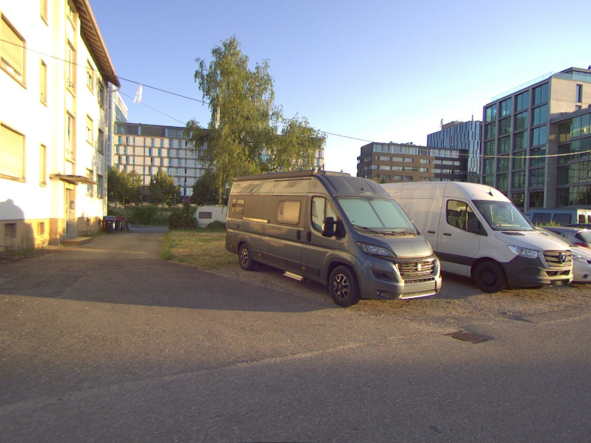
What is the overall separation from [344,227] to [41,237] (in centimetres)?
1086

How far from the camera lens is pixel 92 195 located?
20582mm

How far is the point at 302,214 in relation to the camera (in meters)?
7.59

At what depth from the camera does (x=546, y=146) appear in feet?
209

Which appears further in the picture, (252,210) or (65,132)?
(65,132)

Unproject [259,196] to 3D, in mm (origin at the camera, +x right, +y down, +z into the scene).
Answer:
(-913, -613, 9149)

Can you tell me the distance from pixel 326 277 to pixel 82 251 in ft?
26.6

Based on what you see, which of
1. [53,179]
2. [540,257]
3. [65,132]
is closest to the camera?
[540,257]

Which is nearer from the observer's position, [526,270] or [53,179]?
[526,270]

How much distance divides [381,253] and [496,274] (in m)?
3.69

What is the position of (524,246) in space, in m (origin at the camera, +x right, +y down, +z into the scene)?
(4.97, 0.52, 8.18)

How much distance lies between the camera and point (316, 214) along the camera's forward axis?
23.9 ft

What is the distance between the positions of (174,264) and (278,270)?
2798mm

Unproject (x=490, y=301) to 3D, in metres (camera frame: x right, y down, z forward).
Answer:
(3.85, 1.53, 7.40)

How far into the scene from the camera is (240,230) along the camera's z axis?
10.1 meters

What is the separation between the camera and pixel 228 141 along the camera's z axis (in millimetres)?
21380

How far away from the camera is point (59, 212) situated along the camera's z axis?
1368 centimetres

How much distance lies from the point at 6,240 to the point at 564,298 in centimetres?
1413

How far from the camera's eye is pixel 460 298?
7.53 metres

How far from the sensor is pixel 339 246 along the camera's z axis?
261 inches

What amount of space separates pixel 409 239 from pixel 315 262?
6.10 ft

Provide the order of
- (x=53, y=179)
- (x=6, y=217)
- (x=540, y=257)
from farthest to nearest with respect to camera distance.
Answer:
1. (x=53, y=179)
2. (x=6, y=217)
3. (x=540, y=257)

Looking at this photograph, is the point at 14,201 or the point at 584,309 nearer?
the point at 584,309
